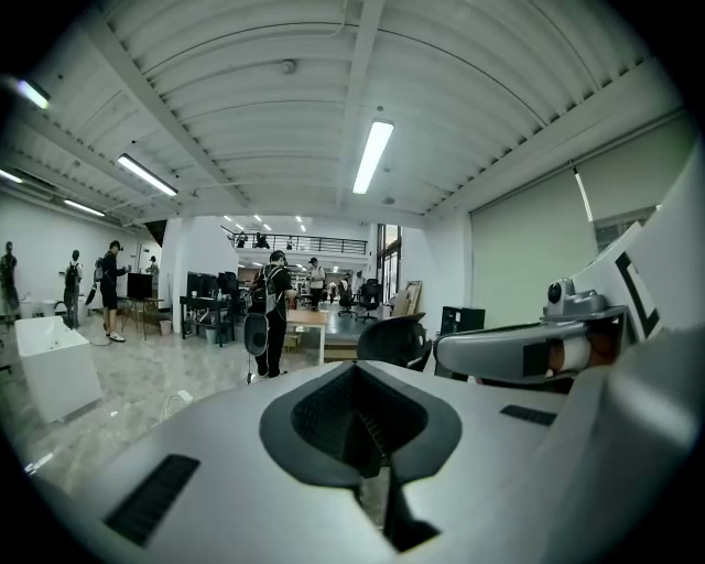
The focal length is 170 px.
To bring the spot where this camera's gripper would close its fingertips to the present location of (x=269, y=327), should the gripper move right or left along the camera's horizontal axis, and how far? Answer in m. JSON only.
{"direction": "left", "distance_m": 1.013}

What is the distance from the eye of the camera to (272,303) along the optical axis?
71.76 inches

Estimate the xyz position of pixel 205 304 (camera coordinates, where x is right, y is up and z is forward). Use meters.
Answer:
(-2.713, -0.435, 2.468)

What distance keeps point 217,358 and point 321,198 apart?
3.391 metres

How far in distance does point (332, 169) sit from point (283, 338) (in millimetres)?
2453

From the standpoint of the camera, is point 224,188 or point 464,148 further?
point 224,188

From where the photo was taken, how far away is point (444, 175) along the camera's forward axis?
83.92 inches

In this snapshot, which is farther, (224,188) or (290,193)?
(290,193)

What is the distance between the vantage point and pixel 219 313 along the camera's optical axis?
2.585m

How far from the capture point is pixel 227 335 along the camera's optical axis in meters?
2.810

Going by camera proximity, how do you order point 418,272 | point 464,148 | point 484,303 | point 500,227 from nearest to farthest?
1. point 464,148
2. point 500,227
3. point 484,303
4. point 418,272

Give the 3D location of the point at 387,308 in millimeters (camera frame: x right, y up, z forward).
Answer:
(985, -809, 4711)

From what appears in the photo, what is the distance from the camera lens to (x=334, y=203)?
3267 mm

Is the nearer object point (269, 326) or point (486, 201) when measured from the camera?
point (269, 326)

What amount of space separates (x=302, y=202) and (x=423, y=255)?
117.02 inches

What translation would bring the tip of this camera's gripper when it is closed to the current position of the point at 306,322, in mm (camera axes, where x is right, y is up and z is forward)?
(-651, -521, 2129)

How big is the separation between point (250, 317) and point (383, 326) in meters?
1.736

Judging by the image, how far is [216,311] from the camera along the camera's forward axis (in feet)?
8.818

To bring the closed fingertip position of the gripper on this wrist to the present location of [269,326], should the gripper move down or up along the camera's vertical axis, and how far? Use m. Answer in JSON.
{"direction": "down", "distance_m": 0.494}

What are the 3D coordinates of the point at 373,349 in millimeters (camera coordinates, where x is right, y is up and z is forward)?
(75, -245, 566)

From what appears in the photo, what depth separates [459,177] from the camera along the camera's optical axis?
2.107 metres

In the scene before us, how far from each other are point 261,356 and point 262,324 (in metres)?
0.516

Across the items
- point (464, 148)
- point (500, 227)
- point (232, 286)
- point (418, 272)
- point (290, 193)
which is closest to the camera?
point (464, 148)

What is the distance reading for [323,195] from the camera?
116.65 inches

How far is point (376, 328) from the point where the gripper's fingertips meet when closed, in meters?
0.485

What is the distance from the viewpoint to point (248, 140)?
57.58 inches

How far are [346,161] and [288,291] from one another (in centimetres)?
179.9
